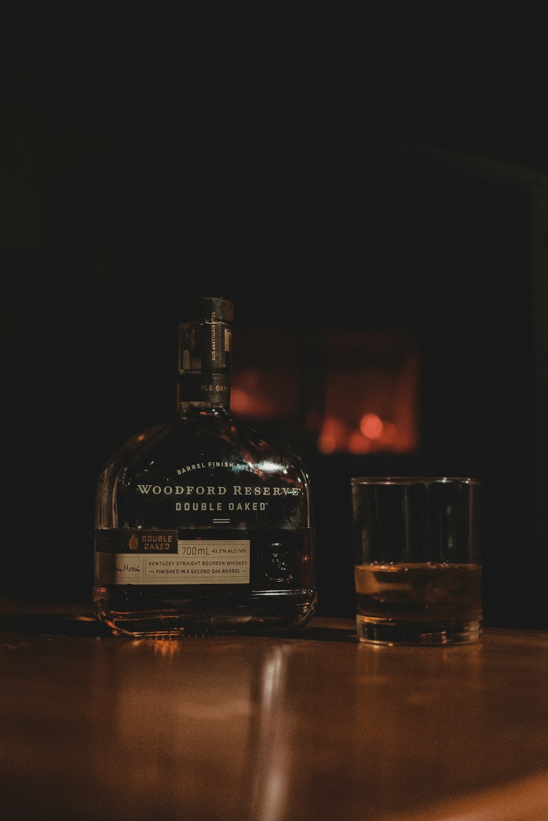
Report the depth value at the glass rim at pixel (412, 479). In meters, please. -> 0.840 m
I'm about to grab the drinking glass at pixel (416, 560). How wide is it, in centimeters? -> 7.7 cm
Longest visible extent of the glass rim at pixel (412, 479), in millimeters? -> 79 mm
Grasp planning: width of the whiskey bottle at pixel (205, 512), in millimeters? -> 136 mm
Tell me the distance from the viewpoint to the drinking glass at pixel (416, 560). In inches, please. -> 32.8 in
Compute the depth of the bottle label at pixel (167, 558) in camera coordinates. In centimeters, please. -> 84.6 cm
